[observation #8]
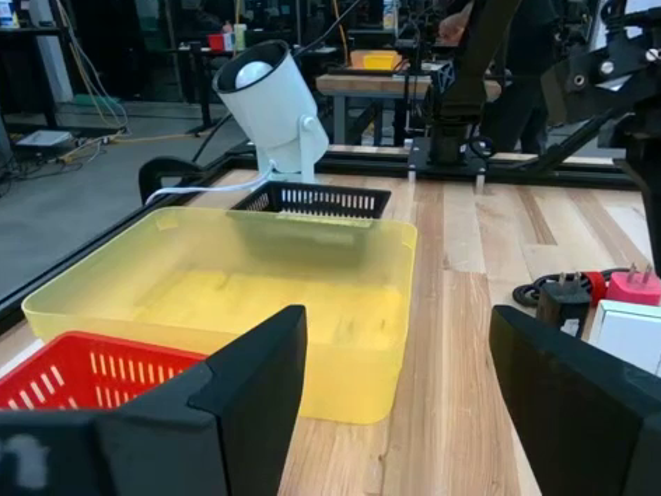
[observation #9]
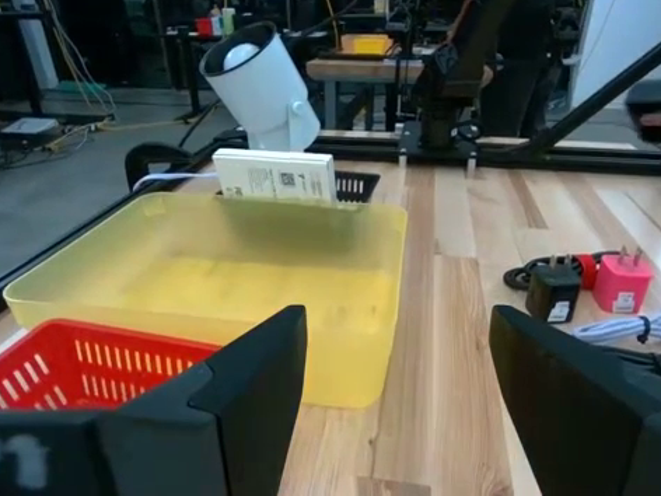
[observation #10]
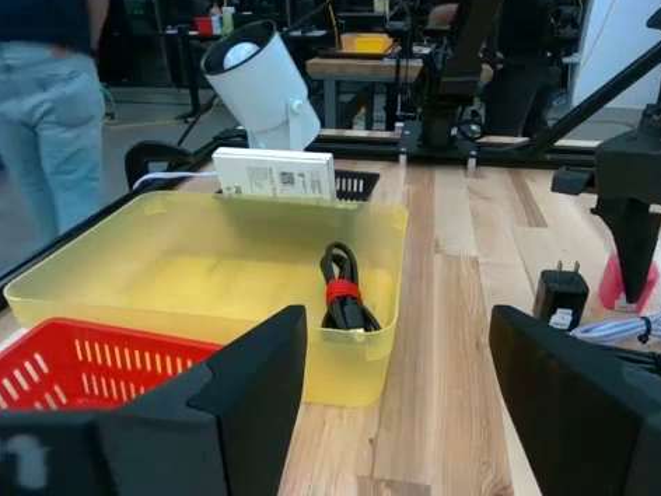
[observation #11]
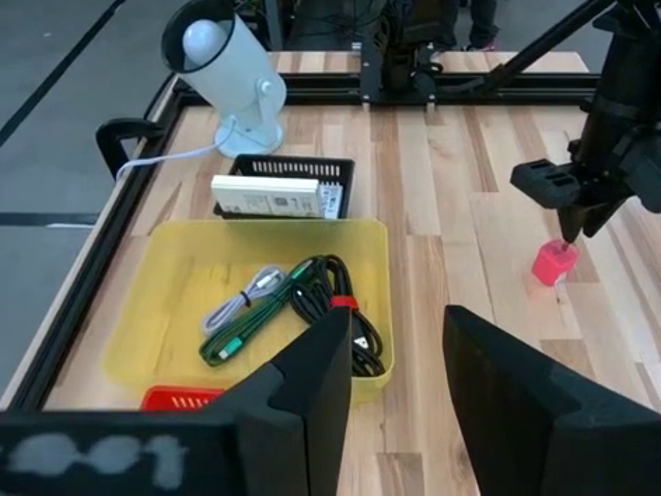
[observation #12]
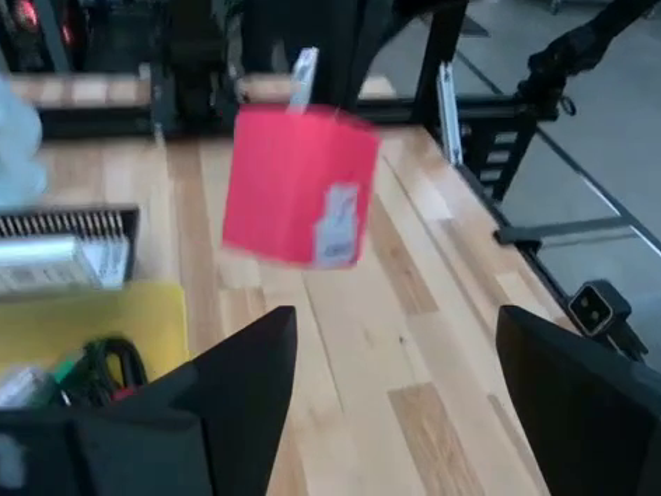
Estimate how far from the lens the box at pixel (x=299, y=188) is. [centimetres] 11.4
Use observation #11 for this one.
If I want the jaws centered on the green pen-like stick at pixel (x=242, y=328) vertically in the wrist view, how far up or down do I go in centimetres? down: 18.3
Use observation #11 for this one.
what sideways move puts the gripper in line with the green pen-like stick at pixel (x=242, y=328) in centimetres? left: 13.4
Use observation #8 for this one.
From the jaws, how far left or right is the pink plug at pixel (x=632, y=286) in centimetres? right: 21.5
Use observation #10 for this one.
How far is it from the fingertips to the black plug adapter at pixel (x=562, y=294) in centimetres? 28.0
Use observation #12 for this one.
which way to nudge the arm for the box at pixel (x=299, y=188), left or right left
